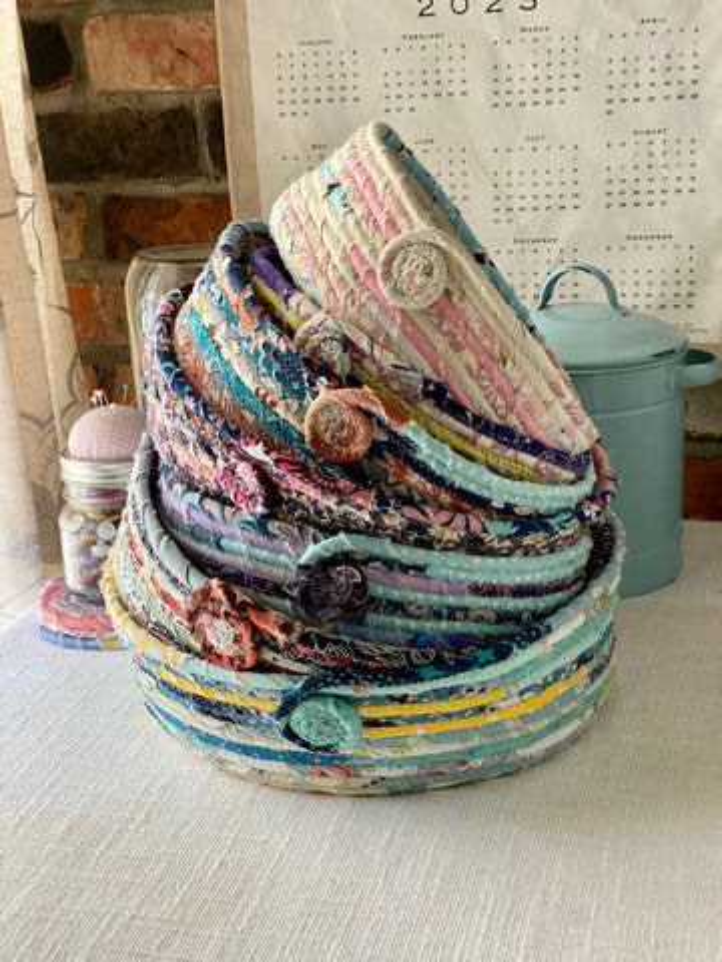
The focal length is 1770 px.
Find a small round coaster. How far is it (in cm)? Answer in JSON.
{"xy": [73, 618], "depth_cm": 114.9}
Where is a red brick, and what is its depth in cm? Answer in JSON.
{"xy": [153, 51], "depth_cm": 147.0}
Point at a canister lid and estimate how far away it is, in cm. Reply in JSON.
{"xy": [602, 329], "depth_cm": 117.4}
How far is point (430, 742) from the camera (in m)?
0.954
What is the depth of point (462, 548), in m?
0.942
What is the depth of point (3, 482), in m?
1.414
